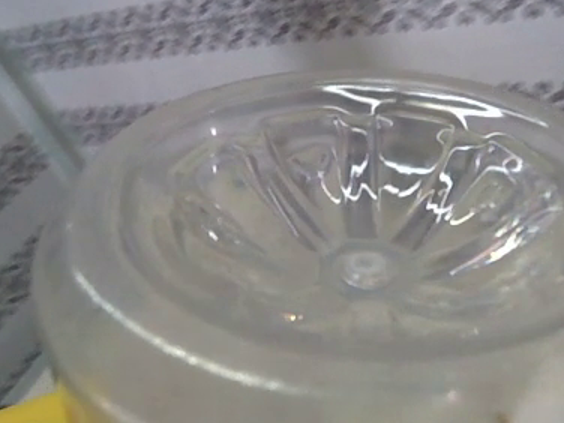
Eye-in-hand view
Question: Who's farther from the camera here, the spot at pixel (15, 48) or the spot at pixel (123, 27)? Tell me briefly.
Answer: The spot at pixel (15, 48).

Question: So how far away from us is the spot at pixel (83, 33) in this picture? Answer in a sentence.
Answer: The depth is 76.4 centimetres.

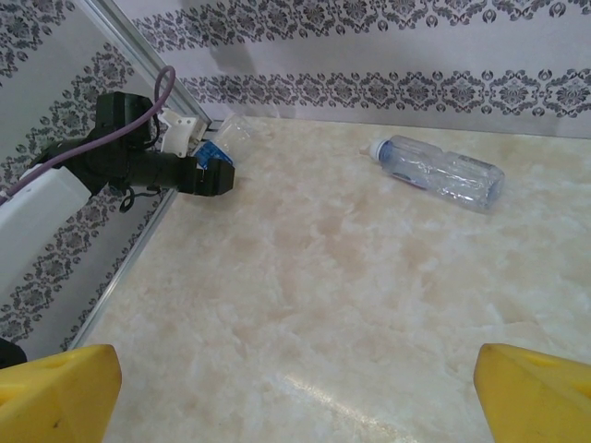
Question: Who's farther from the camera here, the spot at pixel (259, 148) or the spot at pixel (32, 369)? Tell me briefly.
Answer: The spot at pixel (259, 148).

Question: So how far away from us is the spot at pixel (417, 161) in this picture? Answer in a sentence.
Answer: The depth is 48.7 centimetres.

